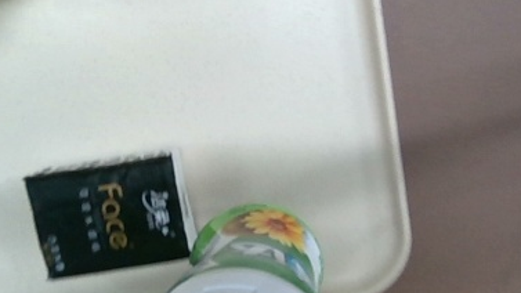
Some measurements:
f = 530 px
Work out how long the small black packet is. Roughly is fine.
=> 3 inches
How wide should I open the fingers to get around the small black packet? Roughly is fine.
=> 2 inches
